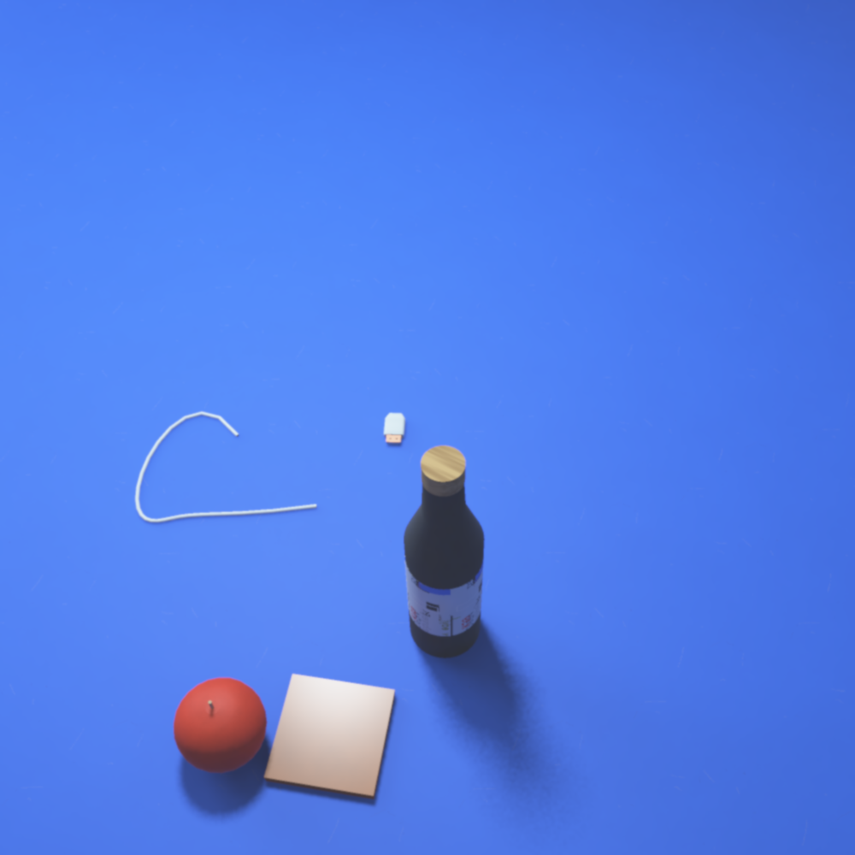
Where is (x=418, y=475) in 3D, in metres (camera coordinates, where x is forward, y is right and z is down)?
(0.925, -0.009, 0.046)

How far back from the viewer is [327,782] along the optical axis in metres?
0.737

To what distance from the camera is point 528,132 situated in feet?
4.157

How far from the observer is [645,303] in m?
1.065

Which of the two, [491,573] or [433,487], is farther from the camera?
[491,573]

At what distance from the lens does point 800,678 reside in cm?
79.0

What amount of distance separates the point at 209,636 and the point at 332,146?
69.4 centimetres

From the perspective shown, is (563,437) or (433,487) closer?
(433,487)

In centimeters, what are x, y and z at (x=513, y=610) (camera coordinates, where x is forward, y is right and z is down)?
(83.4, 7.4, 15.7)

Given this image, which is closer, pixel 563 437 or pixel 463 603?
pixel 463 603

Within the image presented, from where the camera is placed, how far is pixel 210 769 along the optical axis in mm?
719

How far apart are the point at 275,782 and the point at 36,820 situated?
18.0cm

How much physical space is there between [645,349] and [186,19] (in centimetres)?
91.0

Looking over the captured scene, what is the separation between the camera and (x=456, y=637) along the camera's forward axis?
78.1 centimetres

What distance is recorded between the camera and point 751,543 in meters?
0.871

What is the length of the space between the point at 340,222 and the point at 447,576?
0.589 metres

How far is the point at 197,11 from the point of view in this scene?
1477mm

